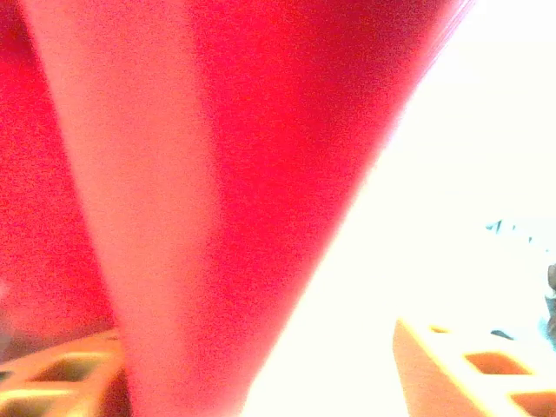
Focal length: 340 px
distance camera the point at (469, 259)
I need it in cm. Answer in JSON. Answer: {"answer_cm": 44.5}
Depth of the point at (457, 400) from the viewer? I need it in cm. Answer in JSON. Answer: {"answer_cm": 6.0}
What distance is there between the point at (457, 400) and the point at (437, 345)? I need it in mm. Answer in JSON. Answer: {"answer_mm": 13}
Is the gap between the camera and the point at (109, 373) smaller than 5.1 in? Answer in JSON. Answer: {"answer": true}
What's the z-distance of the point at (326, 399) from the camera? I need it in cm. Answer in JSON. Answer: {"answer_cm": 28.7}
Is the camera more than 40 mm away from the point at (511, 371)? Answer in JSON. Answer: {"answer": true}
